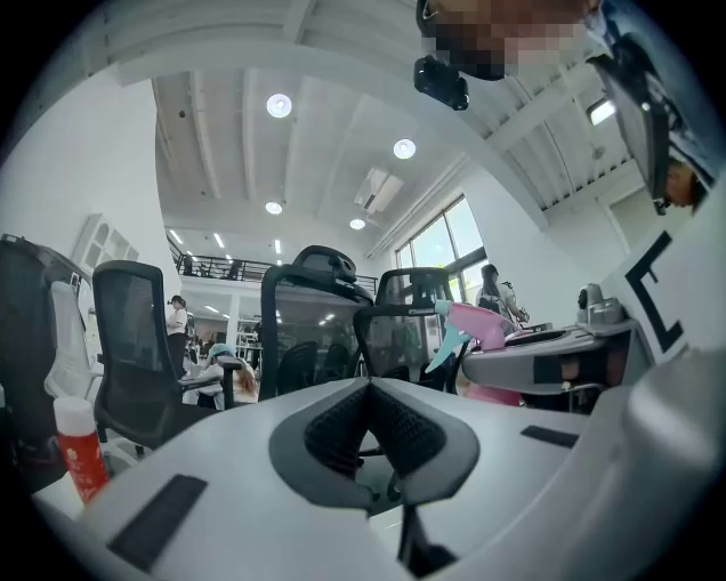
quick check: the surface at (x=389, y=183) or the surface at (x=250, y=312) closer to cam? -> The surface at (x=389, y=183) sits closer.
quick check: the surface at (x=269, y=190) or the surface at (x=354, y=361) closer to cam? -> The surface at (x=354, y=361) sits closer.
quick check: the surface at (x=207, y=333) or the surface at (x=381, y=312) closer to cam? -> The surface at (x=381, y=312) sits closer.
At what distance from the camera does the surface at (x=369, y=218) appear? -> The surface at (x=369, y=218) sits about 5.51 m away.
